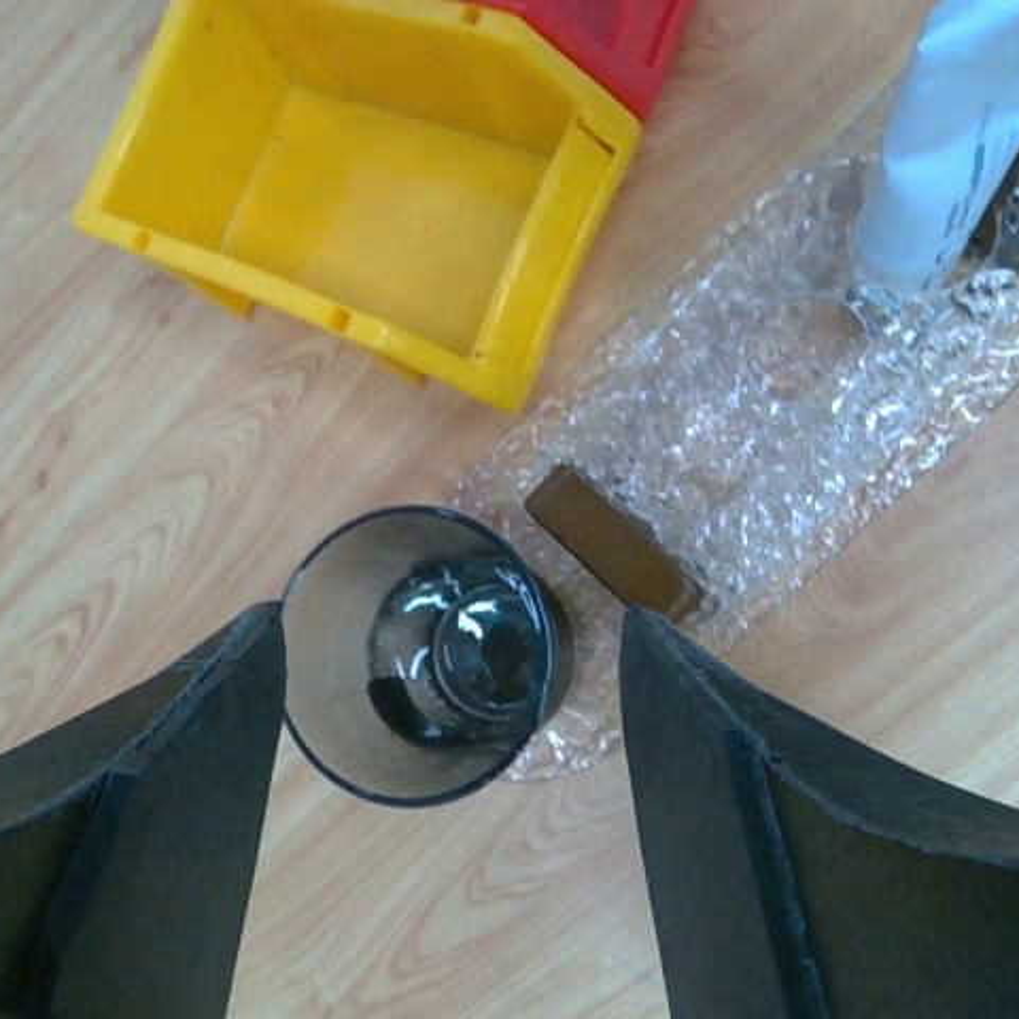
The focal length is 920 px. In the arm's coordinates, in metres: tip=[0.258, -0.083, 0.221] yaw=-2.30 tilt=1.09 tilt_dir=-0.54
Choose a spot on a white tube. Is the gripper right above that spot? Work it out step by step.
White tube: pixel (994, 47)
Where the gripper would land: (629, 653)
Error right in the image ≈ 0.096 m
Error up in the image ≈ 0.114 m
Image right, in the arm's axes = (cos(yaw), sin(yaw)) = (cos(-2.30), sin(-2.30)) = (-0.666, -0.746)
Image up, in the arm's axes = (-sin(yaw), cos(yaw)) = (0.746, -0.666)
Move = error right · image right + error up · image up = 0.096 · (-0.666, -0.746) + 0.114 · (0.746, -0.666) = (0.021, -0.148) m
Target = tip + move = (0.258, -0.083) + (0.021, -0.148) = (0.279, -0.231) m
Length of the move = √(0.021² + (-0.148)²) = 0.149 m
Lined up (within 0.02 m)? 0.149 ≥ 0.02, so no
